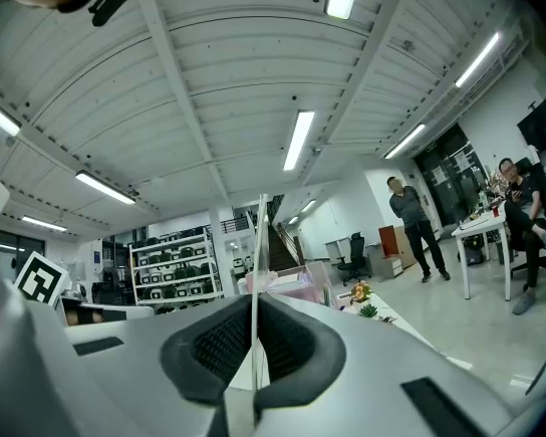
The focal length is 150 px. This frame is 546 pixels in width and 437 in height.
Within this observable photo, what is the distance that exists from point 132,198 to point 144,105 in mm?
1725

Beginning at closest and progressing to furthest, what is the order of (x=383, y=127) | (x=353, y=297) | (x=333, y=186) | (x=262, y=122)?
(x=353, y=297) < (x=262, y=122) < (x=383, y=127) < (x=333, y=186)

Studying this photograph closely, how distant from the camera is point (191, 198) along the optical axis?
342.0cm

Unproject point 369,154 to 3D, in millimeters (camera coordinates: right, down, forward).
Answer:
(2568, -1674, 3509)

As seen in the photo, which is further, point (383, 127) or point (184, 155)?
point (383, 127)

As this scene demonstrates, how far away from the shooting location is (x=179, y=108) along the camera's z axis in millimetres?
1328

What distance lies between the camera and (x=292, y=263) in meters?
6.114

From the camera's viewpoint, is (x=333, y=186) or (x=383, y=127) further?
(x=333, y=186)

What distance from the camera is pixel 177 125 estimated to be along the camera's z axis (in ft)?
4.978

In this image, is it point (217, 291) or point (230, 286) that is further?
point (230, 286)

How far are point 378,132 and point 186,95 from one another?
3607 millimetres

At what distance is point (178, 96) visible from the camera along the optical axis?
1064mm

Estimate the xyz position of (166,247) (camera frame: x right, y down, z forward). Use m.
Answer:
(-2.585, 0.716, 3.138)

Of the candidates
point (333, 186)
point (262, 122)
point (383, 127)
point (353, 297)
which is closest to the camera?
point (353, 297)

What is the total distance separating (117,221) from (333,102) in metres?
5.734

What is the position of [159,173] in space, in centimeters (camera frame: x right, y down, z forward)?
(-198.9, -80.7, 219.0)

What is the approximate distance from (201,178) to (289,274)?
8.936 feet

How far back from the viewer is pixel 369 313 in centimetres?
54.9

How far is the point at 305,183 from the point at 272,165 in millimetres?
1186

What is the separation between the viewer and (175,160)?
2.073 m

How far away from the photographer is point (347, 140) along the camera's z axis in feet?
9.346

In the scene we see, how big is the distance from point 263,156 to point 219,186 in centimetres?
109.1

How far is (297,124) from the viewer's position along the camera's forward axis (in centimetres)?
163.6
